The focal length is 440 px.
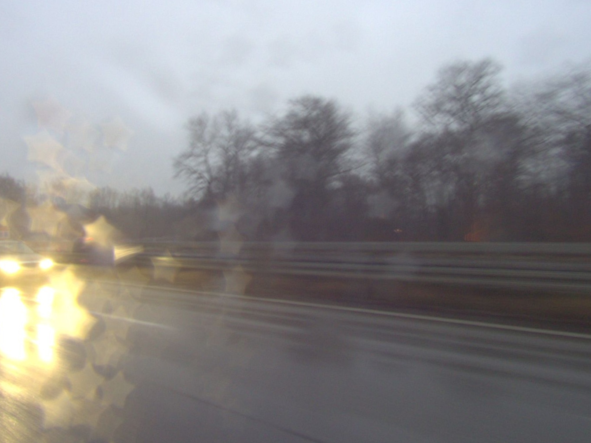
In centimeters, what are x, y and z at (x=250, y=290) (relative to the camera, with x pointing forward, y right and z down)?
(1156, -122, 178)

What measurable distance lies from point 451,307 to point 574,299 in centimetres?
194

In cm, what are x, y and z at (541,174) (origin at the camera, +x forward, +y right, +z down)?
(3304, 1722, -321)

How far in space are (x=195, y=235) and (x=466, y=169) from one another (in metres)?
40.6

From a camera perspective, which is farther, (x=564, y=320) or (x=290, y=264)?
(x=290, y=264)

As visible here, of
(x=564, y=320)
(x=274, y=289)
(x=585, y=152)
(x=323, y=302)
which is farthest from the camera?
(x=585, y=152)

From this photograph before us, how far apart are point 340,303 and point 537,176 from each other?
93.4 feet

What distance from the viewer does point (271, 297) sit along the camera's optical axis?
11168 millimetres

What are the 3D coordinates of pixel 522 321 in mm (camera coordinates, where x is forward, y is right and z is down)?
(8104, 3940, 1723)

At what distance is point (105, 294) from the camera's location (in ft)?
38.5

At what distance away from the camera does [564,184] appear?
104ft

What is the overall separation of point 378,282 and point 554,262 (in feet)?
12.0

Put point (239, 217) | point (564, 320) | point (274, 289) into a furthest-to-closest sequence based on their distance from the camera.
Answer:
point (239, 217)
point (274, 289)
point (564, 320)

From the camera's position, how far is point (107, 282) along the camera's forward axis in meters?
15.6

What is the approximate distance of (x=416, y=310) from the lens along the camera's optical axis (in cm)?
898

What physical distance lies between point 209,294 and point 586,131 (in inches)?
1082

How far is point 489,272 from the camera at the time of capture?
29.3ft

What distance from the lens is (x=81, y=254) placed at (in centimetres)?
1888

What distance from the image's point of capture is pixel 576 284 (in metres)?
8.15

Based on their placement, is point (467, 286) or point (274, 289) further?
point (274, 289)

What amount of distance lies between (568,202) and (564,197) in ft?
10.1

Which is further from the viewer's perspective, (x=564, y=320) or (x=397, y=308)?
(x=397, y=308)

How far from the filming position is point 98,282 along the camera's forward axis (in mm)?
14693
